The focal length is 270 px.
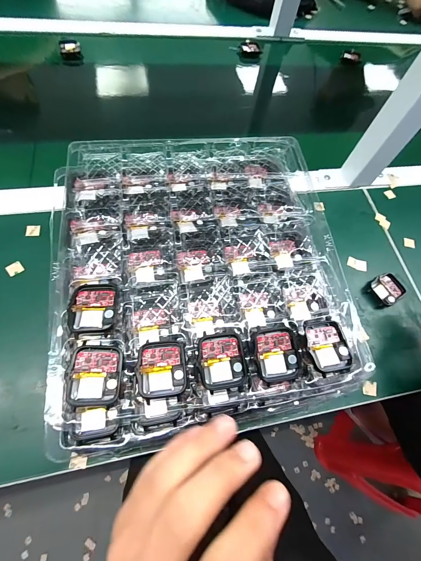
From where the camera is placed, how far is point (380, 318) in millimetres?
346

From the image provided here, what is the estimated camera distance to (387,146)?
0.360 meters

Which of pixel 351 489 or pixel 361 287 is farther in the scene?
pixel 351 489

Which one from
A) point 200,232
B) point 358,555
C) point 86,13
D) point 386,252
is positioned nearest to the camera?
point 200,232

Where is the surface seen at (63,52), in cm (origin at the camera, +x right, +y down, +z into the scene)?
(-27.3, -42.3, 49.4)

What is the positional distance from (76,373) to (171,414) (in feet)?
0.262

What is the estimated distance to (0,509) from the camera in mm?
755

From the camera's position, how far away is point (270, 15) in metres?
0.595

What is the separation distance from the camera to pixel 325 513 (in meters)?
0.850

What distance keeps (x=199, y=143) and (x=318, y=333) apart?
0.819 ft

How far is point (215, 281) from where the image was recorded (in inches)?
9.83

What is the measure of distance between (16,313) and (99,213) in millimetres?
189

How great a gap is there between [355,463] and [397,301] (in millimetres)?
732

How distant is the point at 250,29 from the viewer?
60.6 cm

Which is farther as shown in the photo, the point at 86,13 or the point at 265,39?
the point at 86,13

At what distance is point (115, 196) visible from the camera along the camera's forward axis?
281 mm

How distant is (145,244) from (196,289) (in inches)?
2.66

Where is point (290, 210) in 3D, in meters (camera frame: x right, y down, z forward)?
(0.089, -0.078, 0.294)

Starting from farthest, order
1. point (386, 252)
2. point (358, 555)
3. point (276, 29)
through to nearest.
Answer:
point (358, 555) > point (276, 29) > point (386, 252)

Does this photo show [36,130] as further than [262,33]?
Yes

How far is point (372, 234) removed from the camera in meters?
0.402

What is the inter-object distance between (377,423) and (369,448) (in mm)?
93

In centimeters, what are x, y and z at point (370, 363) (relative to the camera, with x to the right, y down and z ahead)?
(13.7, 7.1, 22.9)
